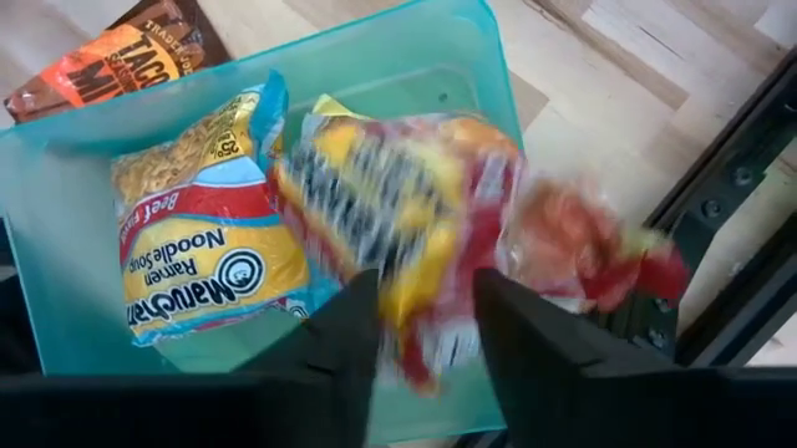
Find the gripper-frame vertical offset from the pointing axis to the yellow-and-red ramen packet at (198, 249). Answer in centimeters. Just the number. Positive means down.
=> 2.3
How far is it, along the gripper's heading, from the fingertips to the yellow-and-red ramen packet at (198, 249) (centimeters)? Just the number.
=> 7.9
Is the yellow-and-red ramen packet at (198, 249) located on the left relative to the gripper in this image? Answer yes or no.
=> Yes
